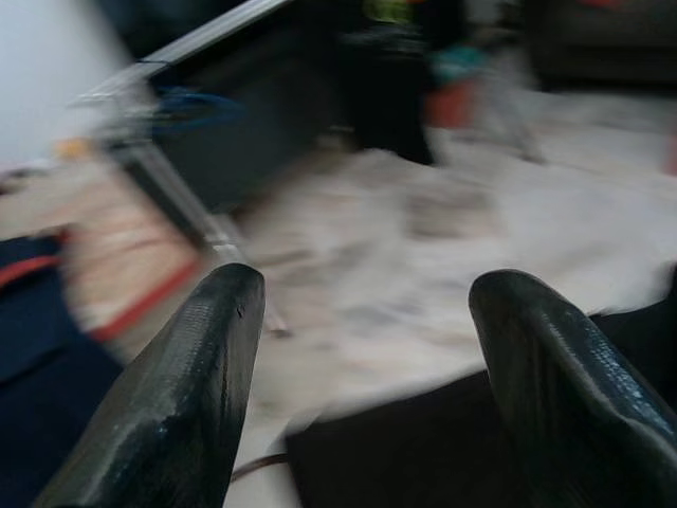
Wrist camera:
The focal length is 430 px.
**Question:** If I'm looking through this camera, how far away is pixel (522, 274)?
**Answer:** Depth: 93 mm.

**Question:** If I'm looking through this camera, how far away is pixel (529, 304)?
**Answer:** Depth: 79 mm.

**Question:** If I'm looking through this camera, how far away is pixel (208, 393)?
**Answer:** Depth: 61 mm.

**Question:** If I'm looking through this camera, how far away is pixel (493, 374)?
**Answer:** Depth: 91 mm.

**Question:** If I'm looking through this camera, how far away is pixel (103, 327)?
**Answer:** Depth: 430 mm.

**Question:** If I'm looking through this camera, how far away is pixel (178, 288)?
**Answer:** Depth: 465 mm.

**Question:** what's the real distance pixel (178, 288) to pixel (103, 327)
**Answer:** Close to 81 mm.

